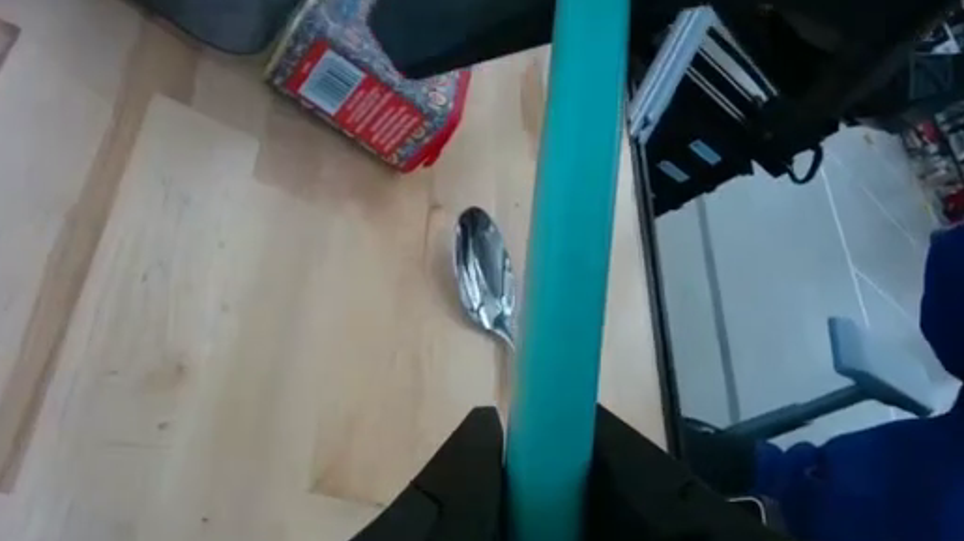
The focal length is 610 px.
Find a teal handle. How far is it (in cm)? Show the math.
Pixel: (560, 345)
Edge pixels: (522, 314), (604, 318)
Size in pixels = √((604 - 522)² + (318 - 314)²) = 82 px
True size ≈ 1.0 cm
Distance from the camera = focal length · true size / size in pixels = 610 · 1.0 / 82 = 7.4 cm
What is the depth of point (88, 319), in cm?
19.4
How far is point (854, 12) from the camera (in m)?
0.100
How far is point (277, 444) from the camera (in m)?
0.220
